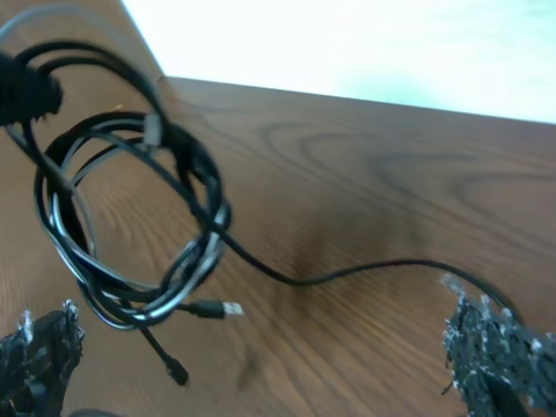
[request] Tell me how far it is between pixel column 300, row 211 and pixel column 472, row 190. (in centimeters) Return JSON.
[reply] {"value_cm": 16.4}
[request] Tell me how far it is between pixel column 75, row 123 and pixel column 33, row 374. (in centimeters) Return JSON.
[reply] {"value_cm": 91.8}
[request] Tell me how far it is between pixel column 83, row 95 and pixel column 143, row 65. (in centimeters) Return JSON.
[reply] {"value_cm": 16.1}
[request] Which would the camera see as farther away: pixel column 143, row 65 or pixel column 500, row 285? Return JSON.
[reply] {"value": "pixel column 143, row 65"}
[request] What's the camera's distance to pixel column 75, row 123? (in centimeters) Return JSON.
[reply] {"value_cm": 85.2}
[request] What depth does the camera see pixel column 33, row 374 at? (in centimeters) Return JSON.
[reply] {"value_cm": 7.4}
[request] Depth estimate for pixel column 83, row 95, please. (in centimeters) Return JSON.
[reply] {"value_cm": 84.5}
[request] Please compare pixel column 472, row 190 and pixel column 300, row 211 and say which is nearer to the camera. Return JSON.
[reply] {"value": "pixel column 472, row 190"}
